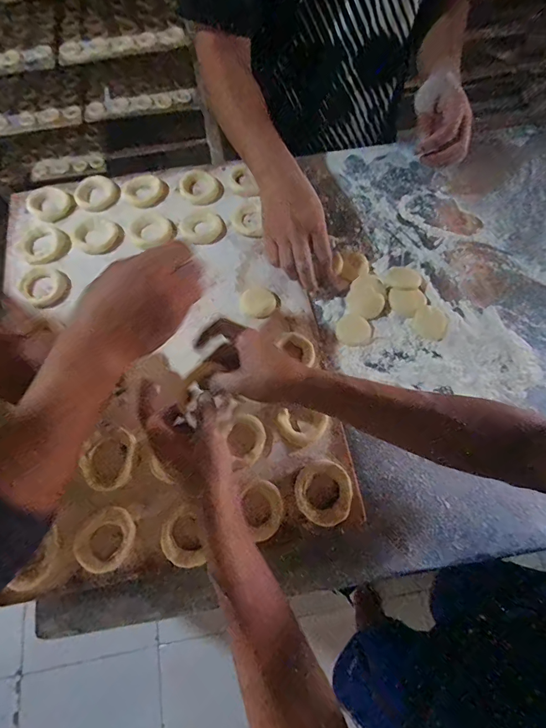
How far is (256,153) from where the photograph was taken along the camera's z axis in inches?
19.98

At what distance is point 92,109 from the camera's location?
4.824ft

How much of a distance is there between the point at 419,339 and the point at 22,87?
1684 millimetres

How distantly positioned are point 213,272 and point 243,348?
0.689ft

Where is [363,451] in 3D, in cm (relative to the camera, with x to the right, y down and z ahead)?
(10.8, 10.4, 46.4)

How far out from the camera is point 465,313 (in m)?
0.534

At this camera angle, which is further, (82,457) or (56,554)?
(82,457)

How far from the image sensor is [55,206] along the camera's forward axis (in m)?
0.595

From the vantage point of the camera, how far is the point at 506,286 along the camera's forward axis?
1.814ft

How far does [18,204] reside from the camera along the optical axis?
1.975 feet

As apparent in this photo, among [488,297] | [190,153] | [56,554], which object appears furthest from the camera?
[190,153]

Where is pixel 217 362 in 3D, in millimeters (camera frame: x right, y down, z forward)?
(-59, -2, 417)

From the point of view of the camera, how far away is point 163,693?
3.748 feet

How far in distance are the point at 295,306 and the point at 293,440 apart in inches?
7.31

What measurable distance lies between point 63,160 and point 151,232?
139.9cm

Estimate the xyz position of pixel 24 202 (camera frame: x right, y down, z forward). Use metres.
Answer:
(-0.384, -0.249, 0.600)

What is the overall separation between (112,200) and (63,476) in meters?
0.413

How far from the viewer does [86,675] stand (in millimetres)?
1223

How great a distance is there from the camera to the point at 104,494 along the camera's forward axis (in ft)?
1.424

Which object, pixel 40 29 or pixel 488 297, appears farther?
pixel 40 29

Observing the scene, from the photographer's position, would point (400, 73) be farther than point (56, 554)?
Yes

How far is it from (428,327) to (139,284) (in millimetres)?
368

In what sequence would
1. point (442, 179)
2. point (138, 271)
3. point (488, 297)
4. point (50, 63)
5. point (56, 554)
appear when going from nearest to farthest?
point (138, 271), point (56, 554), point (488, 297), point (442, 179), point (50, 63)
